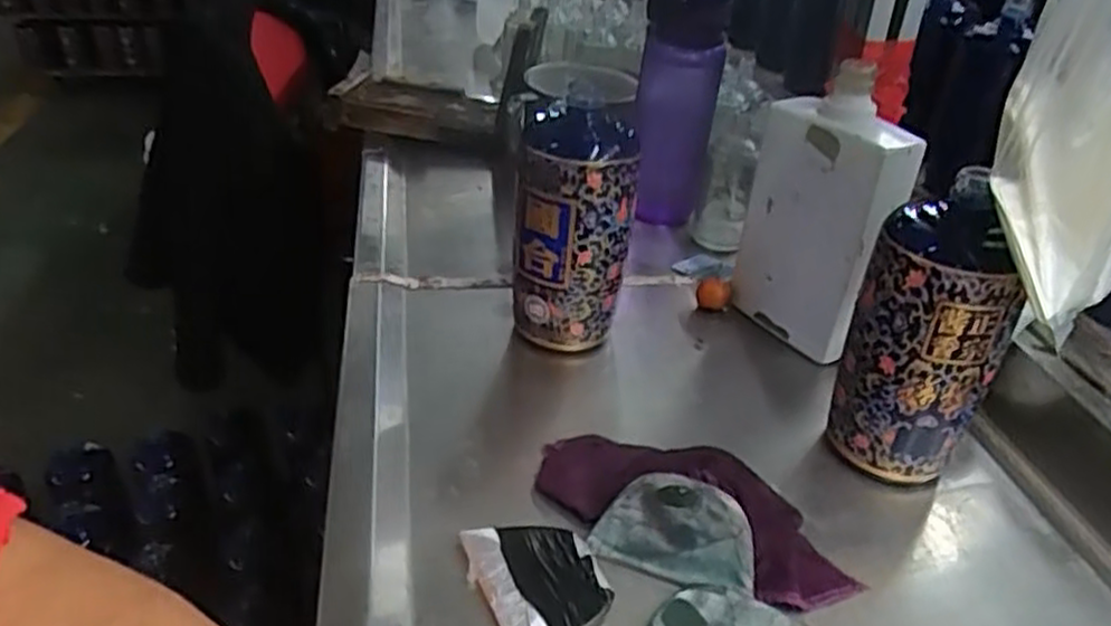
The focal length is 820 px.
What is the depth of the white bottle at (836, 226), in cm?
60.3
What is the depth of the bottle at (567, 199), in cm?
58.6
